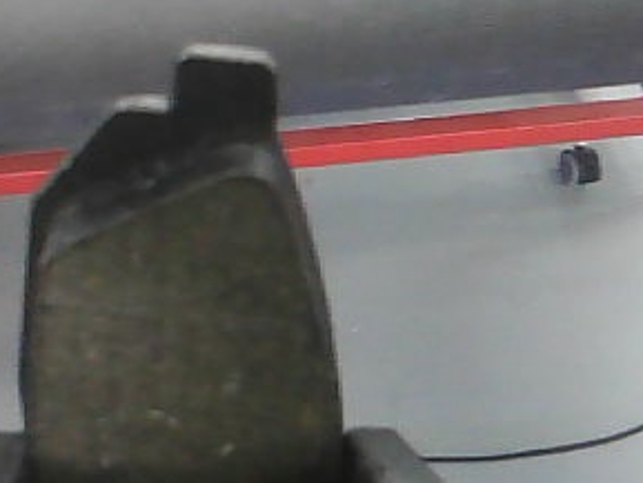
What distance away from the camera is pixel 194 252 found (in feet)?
0.374

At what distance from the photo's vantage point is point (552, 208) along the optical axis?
1690mm

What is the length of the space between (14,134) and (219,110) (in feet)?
1.769

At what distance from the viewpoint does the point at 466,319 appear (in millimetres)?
1538

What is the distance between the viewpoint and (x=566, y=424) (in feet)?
4.712

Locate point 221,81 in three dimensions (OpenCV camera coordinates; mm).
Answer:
(-10, -16, 109)

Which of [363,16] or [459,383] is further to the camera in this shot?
[459,383]

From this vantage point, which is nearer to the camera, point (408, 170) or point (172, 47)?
point (172, 47)

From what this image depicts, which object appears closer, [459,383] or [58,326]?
[58,326]

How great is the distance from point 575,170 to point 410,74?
1131mm

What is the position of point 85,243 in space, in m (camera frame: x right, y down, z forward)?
(-0.025, 0.000, 0.113)

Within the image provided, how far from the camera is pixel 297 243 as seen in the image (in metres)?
0.115

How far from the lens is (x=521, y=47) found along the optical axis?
63.3 cm

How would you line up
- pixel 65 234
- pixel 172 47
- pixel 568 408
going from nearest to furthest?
1. pixel 65 234
2. pixel 172 47
3. pixel 568 408

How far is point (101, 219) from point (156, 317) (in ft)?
0.039

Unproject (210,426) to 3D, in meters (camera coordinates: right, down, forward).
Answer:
(-0.012, 0.020, 0.118)

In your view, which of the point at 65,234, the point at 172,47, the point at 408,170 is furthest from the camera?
the point at 408,170

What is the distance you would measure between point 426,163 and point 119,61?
45.84 inches

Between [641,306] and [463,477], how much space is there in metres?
0.392

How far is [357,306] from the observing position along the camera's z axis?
1.537 metres

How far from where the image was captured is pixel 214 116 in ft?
0.367

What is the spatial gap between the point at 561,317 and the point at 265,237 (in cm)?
148.1

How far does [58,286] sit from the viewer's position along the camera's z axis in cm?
11.3
